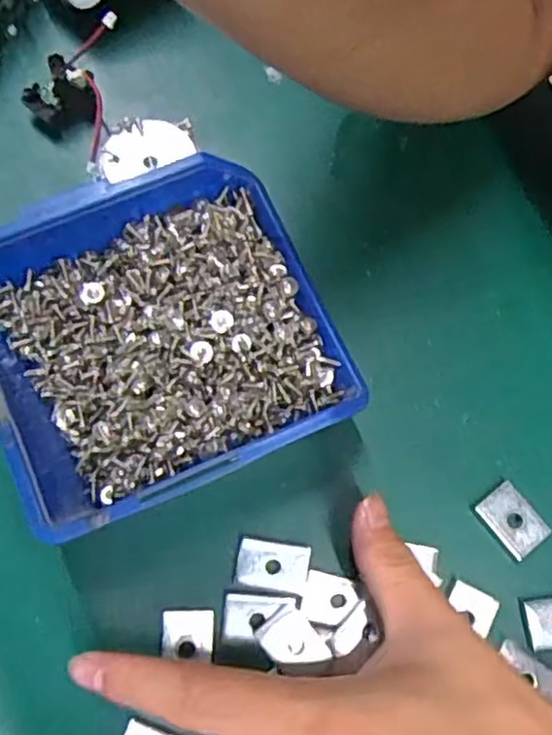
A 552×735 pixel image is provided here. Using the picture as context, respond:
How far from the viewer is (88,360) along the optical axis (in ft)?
0.841

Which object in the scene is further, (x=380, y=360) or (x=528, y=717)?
(x=380, y=360)

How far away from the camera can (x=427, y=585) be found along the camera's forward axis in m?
0.224

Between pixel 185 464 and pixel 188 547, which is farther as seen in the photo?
pixel 188 547

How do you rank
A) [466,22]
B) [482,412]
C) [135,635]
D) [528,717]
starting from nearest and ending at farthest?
1. [528,717]
2. [466,22]
3. [135,635]
4. [482,412]

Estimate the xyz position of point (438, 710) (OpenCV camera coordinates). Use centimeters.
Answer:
(4.8, 10.2, 19.1)

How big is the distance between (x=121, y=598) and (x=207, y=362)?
100 mm

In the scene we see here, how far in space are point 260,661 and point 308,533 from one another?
0.053 metres

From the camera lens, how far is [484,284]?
30.6 cm

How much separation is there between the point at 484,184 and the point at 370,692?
0.235 m

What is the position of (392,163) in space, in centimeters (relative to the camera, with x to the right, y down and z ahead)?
(5.6, -9.7, 32.5)

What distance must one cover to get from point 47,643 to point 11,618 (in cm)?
1.7

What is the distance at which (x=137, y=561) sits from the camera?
0.265 metres

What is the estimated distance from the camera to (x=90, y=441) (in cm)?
25.6

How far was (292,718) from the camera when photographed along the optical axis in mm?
195

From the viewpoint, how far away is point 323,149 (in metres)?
0.324

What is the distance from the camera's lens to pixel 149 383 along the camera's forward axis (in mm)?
251

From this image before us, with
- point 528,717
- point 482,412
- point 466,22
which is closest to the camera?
point 528,717

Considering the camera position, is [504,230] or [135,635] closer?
[135,635]

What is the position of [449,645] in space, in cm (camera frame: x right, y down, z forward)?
(5.6, 9.0, 20.8)

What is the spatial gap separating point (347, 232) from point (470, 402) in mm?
96

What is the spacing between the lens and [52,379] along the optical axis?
0.838 ft

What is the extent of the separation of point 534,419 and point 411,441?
0.180 feet
